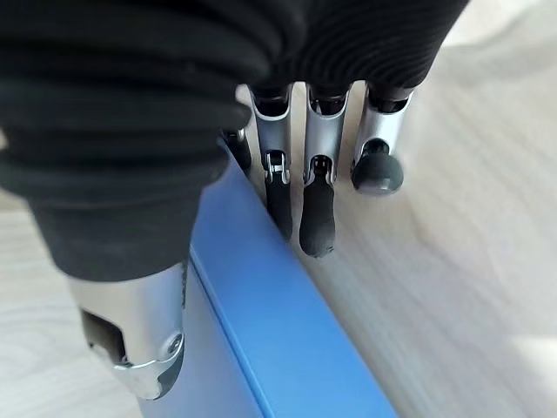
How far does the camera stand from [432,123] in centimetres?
14.0

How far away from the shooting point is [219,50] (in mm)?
49

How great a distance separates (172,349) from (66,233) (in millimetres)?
48

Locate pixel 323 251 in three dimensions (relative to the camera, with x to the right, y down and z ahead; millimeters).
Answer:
(27, 14, 131)

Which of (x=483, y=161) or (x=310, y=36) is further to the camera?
(x=483, y=161)

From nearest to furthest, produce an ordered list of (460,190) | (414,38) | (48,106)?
1. (48,106)
2. (414,38)
3. (460,190)

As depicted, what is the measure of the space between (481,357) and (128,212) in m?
0.168

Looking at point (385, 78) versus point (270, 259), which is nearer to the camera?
point (385, 78)

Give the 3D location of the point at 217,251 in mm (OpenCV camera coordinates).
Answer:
(-20, 12, 111)

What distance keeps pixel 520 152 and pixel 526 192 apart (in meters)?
0.018

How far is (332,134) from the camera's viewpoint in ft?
0.412

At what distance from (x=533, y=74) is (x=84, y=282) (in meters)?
0.179

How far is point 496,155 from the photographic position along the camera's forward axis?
0.125 metres

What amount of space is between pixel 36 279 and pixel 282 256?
0.212m

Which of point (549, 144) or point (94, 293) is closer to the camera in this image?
point (94, 293)

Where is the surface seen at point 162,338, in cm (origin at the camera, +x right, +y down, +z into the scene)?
(-3.0, 3.4, 8.0)

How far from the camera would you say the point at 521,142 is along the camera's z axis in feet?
0.387

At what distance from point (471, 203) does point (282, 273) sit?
100 millimetres

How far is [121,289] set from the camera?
0.068 m

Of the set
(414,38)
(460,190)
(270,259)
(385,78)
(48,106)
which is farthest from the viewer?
(460,190)

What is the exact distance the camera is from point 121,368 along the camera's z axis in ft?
0.259

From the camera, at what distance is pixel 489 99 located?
124mm

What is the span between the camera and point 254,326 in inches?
3.62
